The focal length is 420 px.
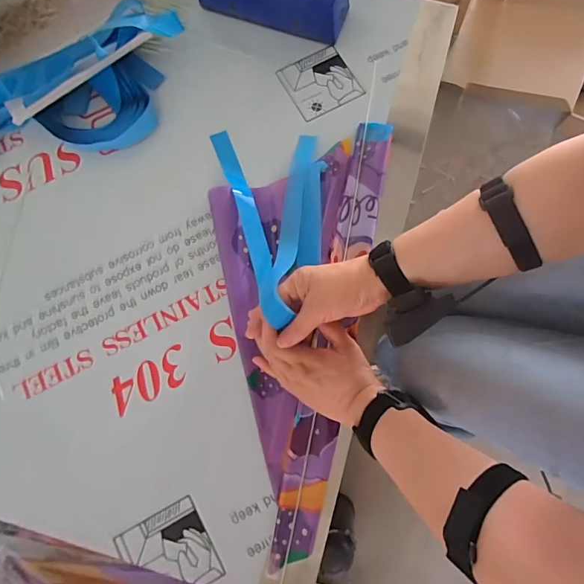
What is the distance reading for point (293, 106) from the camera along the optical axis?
0.552 metres

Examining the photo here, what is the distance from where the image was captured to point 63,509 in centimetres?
51.2

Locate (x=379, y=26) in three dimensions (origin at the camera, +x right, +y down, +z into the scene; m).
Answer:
(0.123, -0.375, 0.547)

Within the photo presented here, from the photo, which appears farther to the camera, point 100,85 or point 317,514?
point 100,85

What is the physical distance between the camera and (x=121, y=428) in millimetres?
523

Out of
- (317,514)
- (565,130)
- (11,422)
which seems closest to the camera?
(317,514)

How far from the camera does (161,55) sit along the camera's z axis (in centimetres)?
58.0

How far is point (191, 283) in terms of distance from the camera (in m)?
0.535

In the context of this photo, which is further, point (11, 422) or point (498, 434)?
point (11, 422)

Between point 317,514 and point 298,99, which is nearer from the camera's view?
point 317,514

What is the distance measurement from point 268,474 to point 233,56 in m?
0.535

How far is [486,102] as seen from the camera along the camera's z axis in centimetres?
94.4

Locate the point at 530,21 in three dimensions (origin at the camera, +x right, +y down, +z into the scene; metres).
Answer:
(0.609, -0.690, 0.949)

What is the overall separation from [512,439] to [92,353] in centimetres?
48.1

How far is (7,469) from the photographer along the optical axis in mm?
524

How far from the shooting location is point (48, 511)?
0.512 meters

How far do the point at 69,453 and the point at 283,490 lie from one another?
24.4 centimetres

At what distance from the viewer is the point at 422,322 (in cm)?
38.2

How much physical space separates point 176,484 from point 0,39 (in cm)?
63.2

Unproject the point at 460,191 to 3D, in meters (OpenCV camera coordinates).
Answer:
(0.402, -0.241, 0.940)

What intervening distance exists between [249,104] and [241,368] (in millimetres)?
345

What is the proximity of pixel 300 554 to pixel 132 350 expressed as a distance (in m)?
0.295

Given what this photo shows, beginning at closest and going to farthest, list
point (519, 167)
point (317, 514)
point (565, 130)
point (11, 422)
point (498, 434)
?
1. point (519, 167)
2. point (498, 434)
3. point (317, 514)
4. point (11, 422)
5. point (565, 130)
